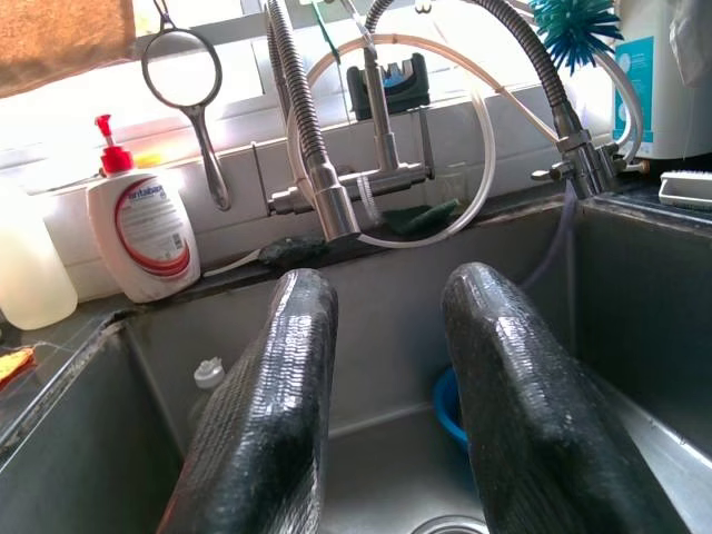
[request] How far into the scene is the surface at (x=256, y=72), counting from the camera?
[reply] 22.1 in
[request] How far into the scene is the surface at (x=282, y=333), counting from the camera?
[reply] 2.8 in
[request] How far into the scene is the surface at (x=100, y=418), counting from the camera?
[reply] 14.7 in
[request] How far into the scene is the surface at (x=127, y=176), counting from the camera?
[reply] 17.1 in
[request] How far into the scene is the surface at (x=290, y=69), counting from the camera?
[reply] 11.4 in
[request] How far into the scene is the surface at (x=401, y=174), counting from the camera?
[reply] 19.0 in
